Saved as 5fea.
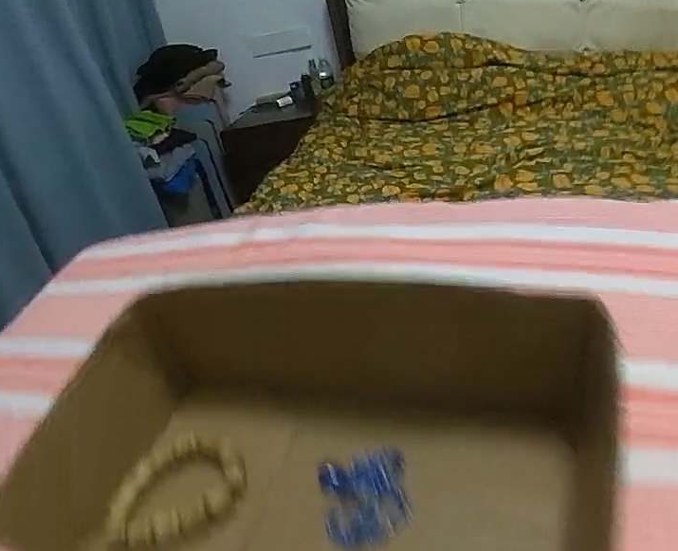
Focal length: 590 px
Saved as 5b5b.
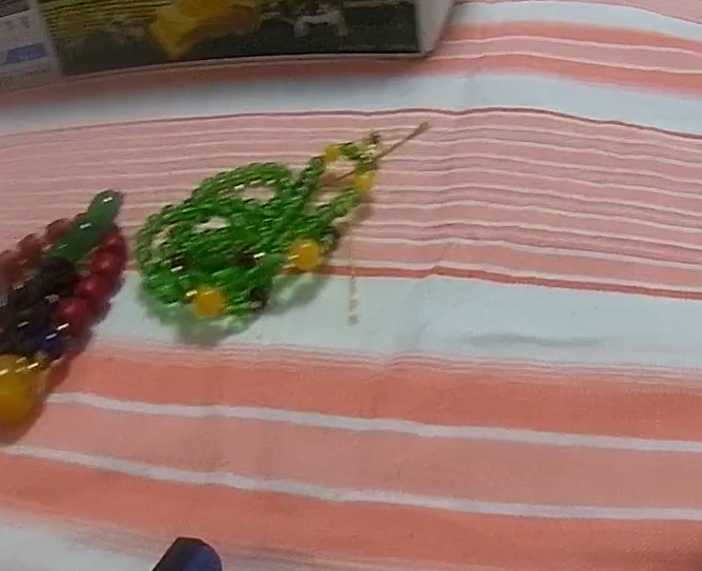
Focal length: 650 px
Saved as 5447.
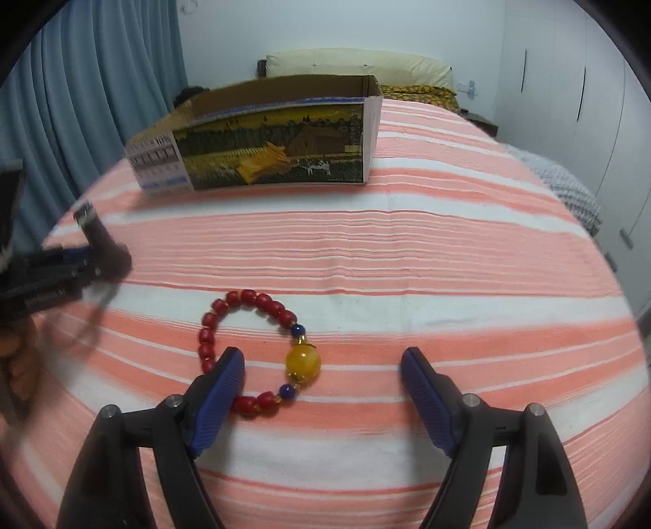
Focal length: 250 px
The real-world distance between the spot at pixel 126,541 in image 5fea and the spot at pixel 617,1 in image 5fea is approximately 1.94 m.
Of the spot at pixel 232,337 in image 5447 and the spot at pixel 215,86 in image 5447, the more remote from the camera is the spot at pixel 215,86 in image 5447.
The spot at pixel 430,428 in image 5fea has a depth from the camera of 0.32 m.
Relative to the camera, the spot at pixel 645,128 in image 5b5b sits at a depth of 0.19 m.
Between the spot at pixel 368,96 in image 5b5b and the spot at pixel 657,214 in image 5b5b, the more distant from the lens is the spot at pixel 368,96 in image 5b5b.
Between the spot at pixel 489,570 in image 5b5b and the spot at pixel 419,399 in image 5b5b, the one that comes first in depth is the spot at pixel 489,570 in image 5b5b.
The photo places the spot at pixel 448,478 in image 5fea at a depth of 0.29 m.
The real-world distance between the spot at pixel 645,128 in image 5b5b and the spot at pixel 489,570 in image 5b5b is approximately 0.15 m.
